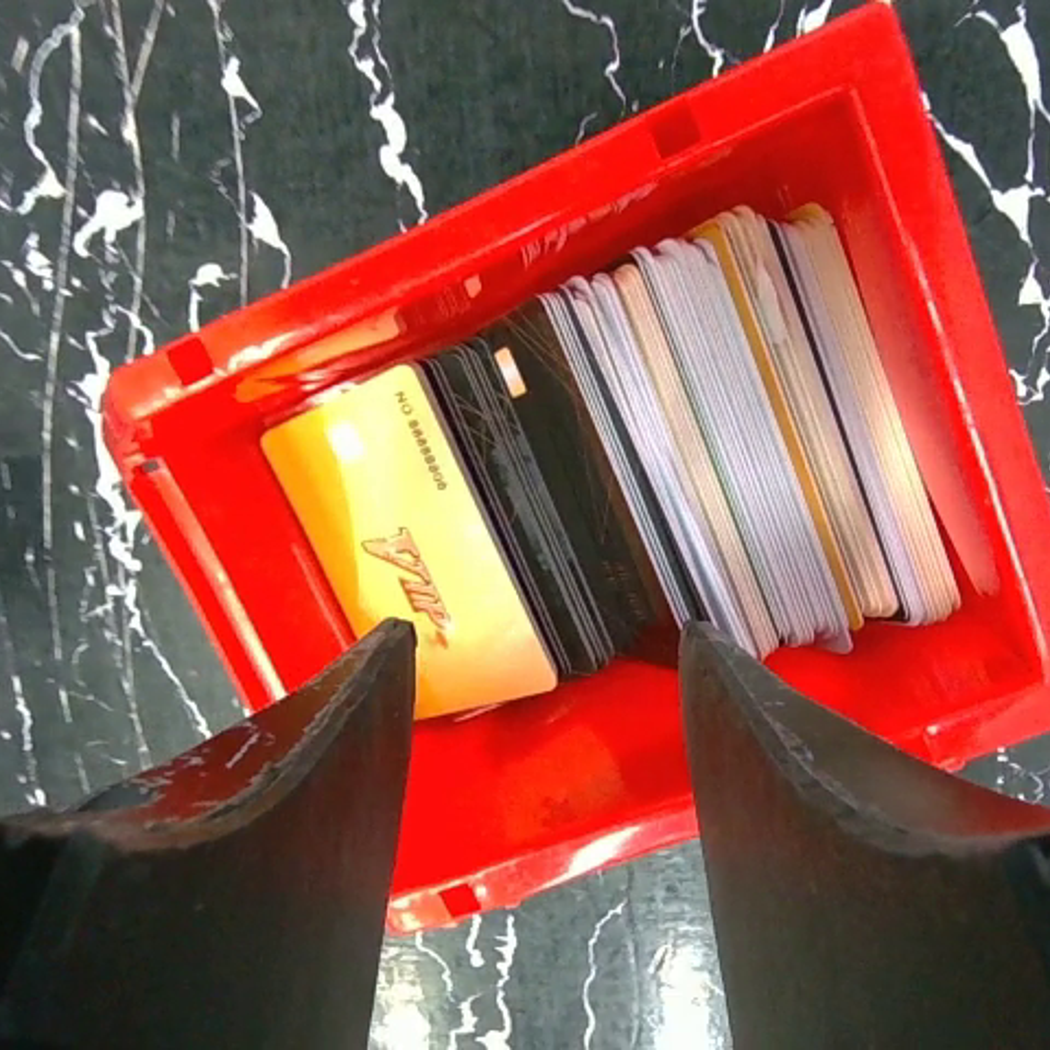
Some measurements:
Prompt: What's the distance to the card at (407, 547) from the camera position?
[1] 31 cm [2] 64 cm [3] 44 cm [4] 21 cm
Response: [4]

